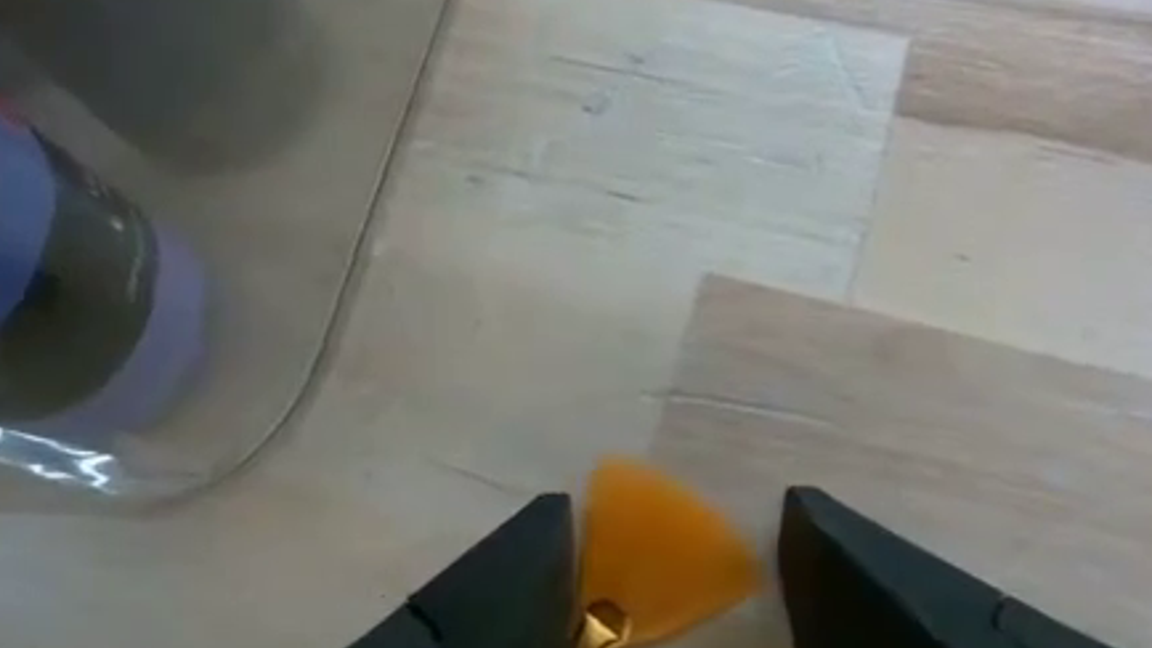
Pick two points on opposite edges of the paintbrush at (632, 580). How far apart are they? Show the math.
Actual size ≈ 1.9 cm
Endpoints: (584, 502), (667, 638)
Size in pixels = √((667 − 584)² + (638 − 502)²) = 159 px
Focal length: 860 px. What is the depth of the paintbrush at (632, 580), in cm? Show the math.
Distance = focal length × actual size / size in pixels = 860 × 1.9 / 159 = 10.3 cm
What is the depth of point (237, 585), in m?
0.109
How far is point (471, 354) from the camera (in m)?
0.113
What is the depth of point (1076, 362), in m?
0.107
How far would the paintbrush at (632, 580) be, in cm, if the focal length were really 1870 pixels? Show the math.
Distance = focal length × actual size / size in pixels = 1870 × 1.9 / 159 = 22.3 cm
